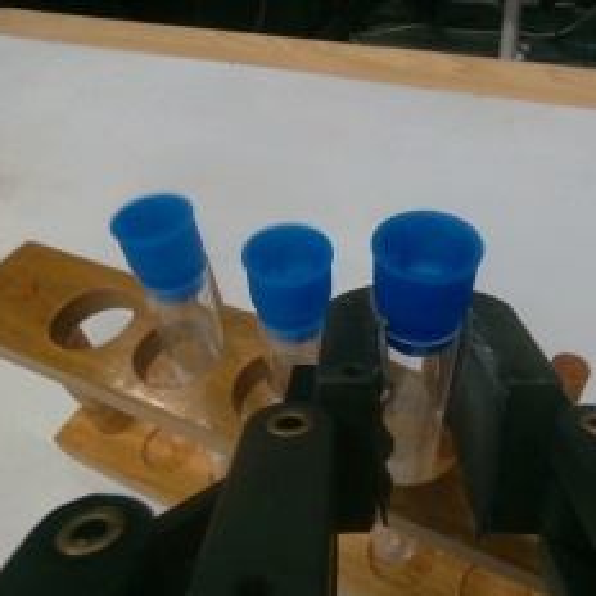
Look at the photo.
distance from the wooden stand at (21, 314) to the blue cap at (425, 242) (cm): 13
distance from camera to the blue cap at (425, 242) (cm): 7
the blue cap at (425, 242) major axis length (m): 0.02
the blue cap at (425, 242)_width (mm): 13
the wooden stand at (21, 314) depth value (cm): 15
